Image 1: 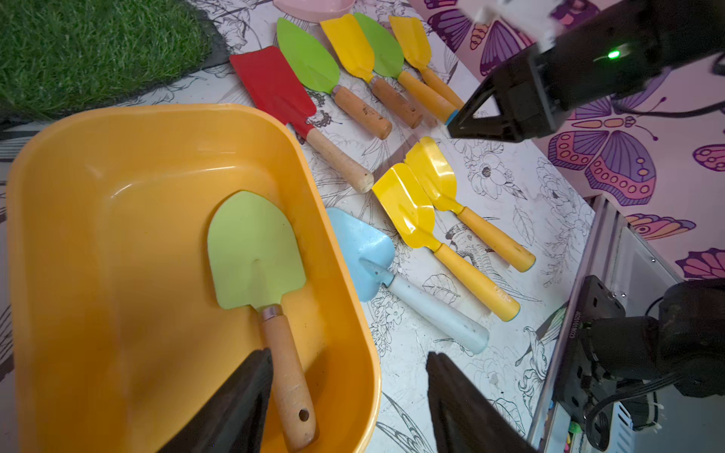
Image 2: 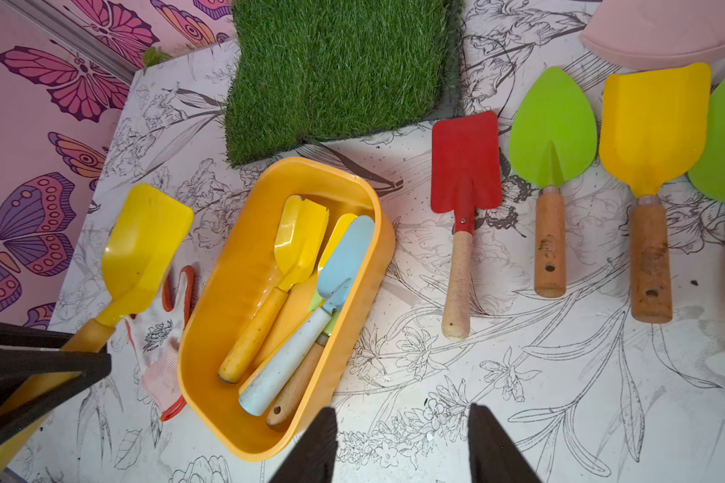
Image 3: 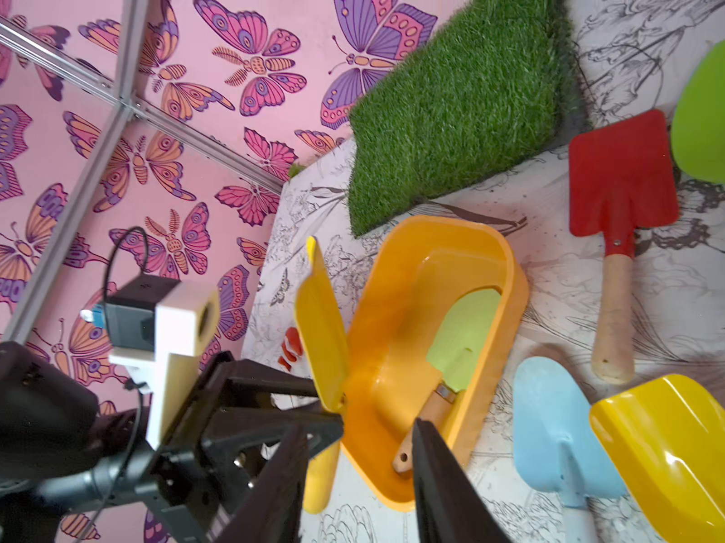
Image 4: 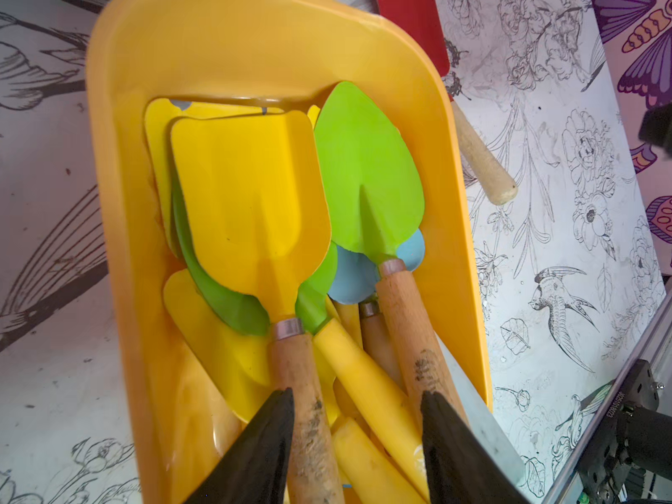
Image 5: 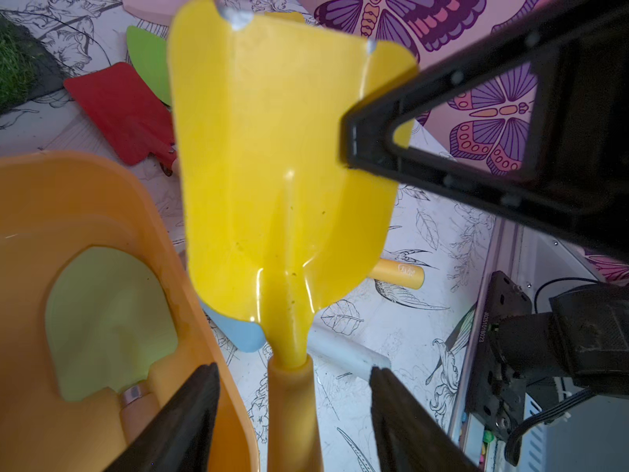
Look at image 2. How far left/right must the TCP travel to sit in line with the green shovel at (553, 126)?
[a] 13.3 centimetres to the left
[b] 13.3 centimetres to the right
b
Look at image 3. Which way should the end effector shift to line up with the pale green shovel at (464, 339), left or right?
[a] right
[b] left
a
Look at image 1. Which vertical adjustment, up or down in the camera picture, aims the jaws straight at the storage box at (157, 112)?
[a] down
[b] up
b
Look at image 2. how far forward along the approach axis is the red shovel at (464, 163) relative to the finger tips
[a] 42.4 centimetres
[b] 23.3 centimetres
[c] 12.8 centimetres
b
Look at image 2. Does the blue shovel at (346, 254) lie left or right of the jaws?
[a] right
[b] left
b
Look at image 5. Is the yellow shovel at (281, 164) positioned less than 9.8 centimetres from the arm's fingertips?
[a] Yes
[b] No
a
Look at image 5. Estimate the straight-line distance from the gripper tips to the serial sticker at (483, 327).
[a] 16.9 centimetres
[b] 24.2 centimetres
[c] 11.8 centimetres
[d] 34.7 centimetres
d
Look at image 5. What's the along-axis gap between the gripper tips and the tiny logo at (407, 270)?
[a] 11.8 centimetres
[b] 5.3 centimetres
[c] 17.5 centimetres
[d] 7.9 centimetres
c
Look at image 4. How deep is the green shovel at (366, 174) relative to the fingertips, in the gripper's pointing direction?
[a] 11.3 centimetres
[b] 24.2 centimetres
a
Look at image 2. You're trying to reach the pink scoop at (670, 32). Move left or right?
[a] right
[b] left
a
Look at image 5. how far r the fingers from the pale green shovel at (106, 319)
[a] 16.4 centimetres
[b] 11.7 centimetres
a
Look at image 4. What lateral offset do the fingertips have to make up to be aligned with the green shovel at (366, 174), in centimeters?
0.4 centimetres to the right.
